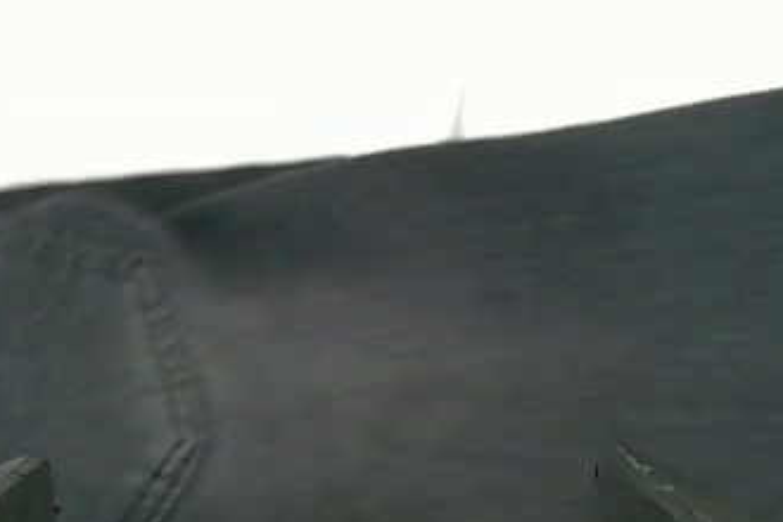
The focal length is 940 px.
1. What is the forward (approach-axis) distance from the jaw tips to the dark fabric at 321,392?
0.082 metres forward.
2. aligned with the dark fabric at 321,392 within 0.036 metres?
No.
